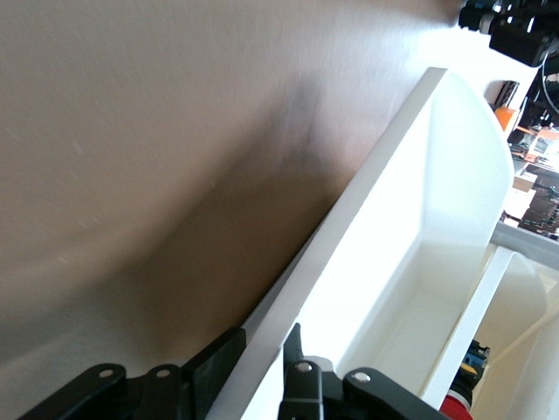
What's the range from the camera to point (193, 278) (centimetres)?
22.3 centimetres.
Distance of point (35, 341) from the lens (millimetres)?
156 millimetres.
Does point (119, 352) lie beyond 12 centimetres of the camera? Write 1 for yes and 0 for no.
1
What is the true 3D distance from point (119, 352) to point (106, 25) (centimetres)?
17.3 centimetres.
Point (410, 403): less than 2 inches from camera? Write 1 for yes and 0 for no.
0
